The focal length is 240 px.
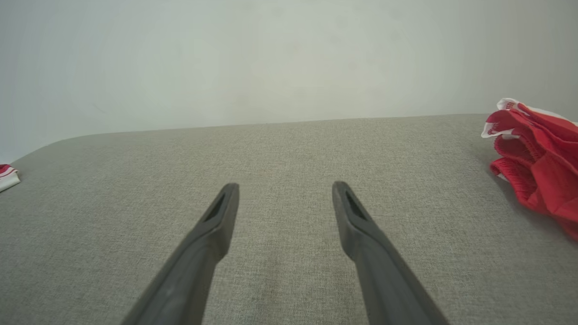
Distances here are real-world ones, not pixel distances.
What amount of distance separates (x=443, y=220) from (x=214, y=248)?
181 mm

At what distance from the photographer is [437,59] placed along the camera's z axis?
1.509 ft

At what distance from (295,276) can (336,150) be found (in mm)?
163

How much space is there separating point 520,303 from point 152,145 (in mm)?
407

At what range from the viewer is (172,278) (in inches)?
2.49

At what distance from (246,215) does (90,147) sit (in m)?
0.308

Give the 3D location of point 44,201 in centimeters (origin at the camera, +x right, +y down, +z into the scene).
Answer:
(-28.7, 4.5, 26.7)

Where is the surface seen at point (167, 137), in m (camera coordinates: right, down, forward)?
(-0.182, -0.037, 0.353)

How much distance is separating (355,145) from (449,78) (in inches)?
13.45

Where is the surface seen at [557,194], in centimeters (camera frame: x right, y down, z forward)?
(19.2, 2.3, 15.5)

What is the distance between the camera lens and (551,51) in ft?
1.290

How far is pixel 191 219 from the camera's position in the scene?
217mm

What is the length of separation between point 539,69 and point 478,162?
371mm

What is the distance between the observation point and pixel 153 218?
0.735 feet

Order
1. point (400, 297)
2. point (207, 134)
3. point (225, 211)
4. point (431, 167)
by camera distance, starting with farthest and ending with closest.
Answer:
point (207, 134)
point (431, 167)
point (225, 211)
point (400, 297)

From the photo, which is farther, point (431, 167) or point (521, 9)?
point (521, 9)

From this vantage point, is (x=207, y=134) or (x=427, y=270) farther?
(x=207, y=134)

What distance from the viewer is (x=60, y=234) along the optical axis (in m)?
0.226

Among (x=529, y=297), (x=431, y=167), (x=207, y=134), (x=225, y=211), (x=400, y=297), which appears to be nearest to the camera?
(x=400, y=297)

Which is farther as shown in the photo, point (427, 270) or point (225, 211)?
point (427, 270)

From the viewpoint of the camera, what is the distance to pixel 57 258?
0.207m

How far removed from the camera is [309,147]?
0.297 m

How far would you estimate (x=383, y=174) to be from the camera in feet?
0.779
